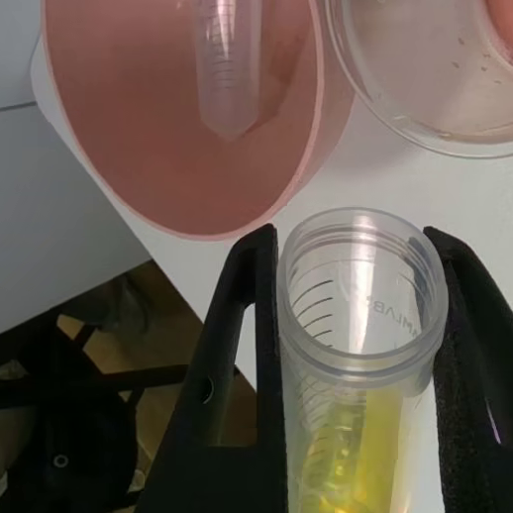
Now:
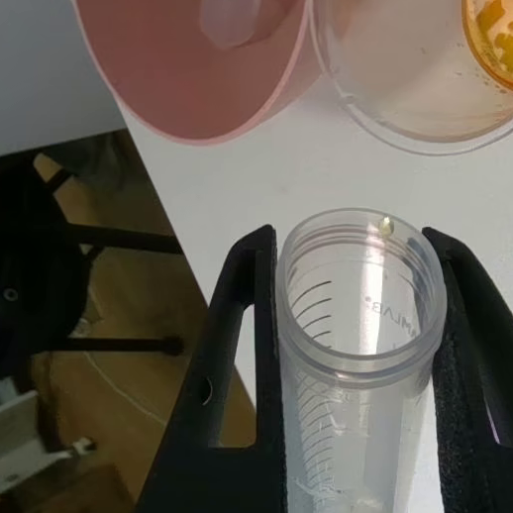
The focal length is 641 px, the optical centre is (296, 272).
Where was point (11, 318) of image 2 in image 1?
[66, 486]
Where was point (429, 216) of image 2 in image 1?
[501, 251]
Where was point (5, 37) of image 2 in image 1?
[6, 200]
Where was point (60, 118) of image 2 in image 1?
[75, 269]
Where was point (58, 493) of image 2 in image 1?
out of view
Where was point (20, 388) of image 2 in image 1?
out of view
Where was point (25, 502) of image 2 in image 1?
out of view
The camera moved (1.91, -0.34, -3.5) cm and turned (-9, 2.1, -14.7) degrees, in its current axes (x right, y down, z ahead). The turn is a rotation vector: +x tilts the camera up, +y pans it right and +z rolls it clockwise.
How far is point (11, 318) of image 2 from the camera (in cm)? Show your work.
Same point in image 1: (66, 486)
Lens distortion: small
With the camera's turn undone = (66, 486) rotated by (9, -2.1, 14.7) degrees = (13, 316)
Parallax in x = 13 - 11 = 2 px, too small to triangulate
Estimated depth ≈ 113.8 cm
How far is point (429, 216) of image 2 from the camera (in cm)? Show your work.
Same point in image 1: (501, 251)
Lens distortion: small
With the camera's turn undone = (501, 251) rotated by (9, -2.1, 14.7) degrees = (489, 201)
Parallax in x = 489 - 429 = 60 px
Pixels from centre = 489 - 296 = 193 px
Depth = (focal length * move right - pixels from centre * move ahead) / parallax = (641 * 1.91 - 193 * (-3.5)) / 60 = (1224.31 - (-675.5)) / 60 = 1899.81 / 60 = 31.7 cm
